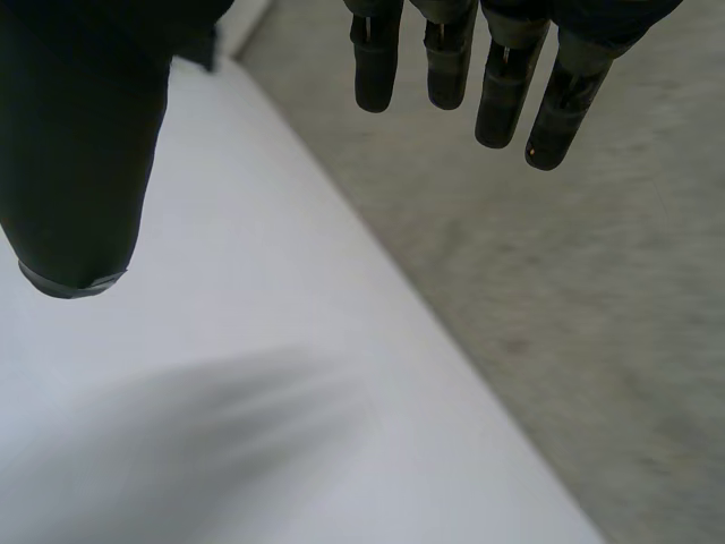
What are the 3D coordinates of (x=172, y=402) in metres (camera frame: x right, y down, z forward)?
(-0.113, 0.082, 0.270)

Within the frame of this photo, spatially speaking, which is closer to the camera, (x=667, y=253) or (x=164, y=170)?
(x=164, y=170)

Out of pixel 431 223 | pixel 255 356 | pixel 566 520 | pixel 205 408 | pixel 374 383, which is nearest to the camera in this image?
pixel 205 408

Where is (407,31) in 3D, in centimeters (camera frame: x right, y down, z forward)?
(7.9, -38.6, 72.2)

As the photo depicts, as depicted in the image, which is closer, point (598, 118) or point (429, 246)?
point (598, 118)

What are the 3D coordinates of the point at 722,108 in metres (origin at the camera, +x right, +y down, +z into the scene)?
(0.421, -0.185, 0.512)

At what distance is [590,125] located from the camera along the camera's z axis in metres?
0.582

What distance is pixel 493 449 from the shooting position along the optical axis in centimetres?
52.4

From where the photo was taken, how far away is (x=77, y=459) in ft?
0.702

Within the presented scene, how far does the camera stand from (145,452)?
23.9cm

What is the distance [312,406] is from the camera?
355mm

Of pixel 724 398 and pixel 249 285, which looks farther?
pixel 724 398

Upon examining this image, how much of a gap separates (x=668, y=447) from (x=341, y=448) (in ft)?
1.437

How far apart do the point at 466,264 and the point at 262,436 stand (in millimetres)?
448

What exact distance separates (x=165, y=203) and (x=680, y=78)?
0.602 meters

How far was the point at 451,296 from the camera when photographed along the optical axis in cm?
67.9

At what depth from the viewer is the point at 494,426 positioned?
569mm

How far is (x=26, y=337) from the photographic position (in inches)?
9.29

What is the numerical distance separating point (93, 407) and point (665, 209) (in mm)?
616

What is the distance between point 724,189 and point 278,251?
516mm

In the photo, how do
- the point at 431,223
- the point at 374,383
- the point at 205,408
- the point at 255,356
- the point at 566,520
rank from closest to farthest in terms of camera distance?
the point at 205,408 < the point at 255,356 < the point at 374,383 < the point at 566,520 < the point at 431,223

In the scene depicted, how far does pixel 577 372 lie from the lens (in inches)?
23.12

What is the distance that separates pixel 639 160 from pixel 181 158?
548 mm
